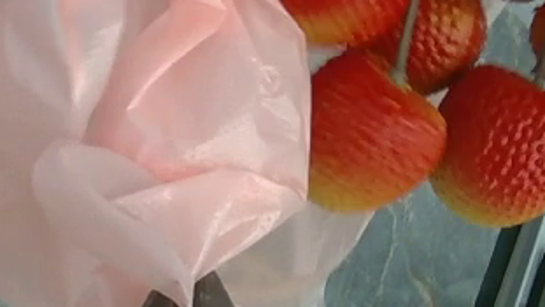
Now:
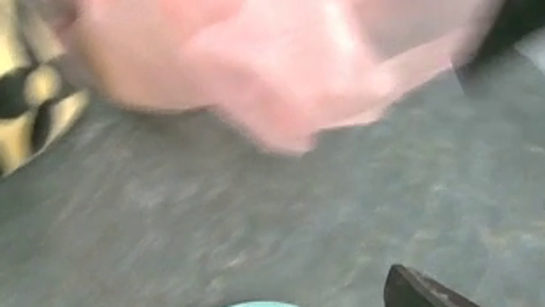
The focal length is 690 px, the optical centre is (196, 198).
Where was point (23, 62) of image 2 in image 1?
out of view
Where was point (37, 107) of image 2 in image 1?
out of view
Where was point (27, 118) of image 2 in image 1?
out of view
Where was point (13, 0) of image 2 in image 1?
out of view
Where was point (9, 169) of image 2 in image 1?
out of view
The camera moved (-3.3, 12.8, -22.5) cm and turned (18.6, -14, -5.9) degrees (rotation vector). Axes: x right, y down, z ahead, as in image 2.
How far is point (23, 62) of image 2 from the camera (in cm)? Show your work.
In image 1: out of view, so can't triangulate
Depth by eye ~ 46.1 cm
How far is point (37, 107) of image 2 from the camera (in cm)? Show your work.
In image 1: out of view, so can't triangulate
Depth by eye ~ 46.2 cm
